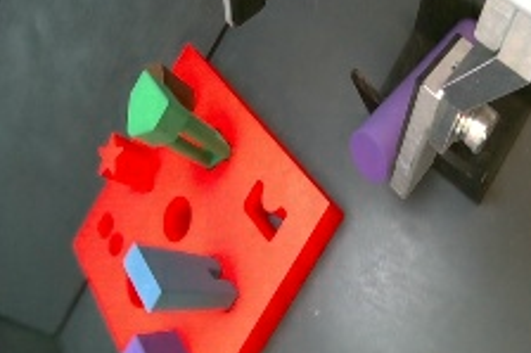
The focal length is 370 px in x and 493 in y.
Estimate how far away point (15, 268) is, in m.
0.454
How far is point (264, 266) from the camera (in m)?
0.335
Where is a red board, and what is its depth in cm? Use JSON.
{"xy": [219, 214], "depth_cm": 36.5}
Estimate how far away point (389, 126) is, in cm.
25.2
